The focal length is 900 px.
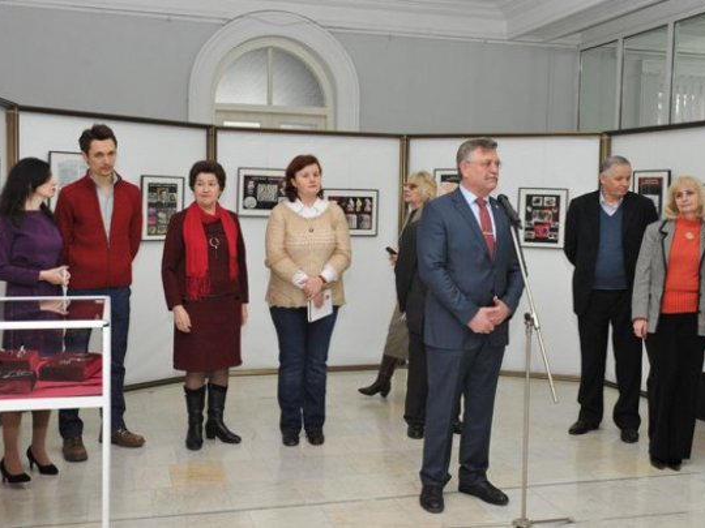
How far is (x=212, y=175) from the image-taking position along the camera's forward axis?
17.2 feet

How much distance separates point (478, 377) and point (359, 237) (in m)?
3.53

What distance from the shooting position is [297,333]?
5.38 metres

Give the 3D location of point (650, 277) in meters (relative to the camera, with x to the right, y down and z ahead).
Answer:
(1.69, 0.07, 5.11)

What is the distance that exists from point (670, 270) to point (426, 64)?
18.3ft

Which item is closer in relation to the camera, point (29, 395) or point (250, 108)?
point (29, 395)

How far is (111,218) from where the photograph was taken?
516 centimetres

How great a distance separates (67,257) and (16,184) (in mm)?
569

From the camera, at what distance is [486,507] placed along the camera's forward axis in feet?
14.7

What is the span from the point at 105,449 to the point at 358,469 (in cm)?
187

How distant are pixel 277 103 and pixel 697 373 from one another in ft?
19.6

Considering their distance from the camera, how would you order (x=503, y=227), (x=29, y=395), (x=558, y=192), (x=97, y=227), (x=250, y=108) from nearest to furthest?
(x=29, y=395)
(x=503, y=227)
(x=97, y=227)
(x=558, y=192)
(x=250, y=108)

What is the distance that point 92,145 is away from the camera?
5006mm

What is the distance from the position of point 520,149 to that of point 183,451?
393 cm

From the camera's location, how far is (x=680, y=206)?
5035mm

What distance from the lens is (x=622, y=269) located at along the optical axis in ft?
18.7

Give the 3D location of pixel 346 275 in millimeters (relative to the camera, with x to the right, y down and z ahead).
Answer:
(-50, 101, 7770)

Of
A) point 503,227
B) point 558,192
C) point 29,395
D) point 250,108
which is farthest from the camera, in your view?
point 250,108

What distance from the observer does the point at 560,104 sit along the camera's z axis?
1050 cm

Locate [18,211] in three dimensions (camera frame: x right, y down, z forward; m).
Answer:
(-1.71, -0.27, 4.66)

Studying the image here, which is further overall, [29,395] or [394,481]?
[394,481]

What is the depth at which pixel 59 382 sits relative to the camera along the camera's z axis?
11.9ft

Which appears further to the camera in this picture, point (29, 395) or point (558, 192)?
point (558, 192)
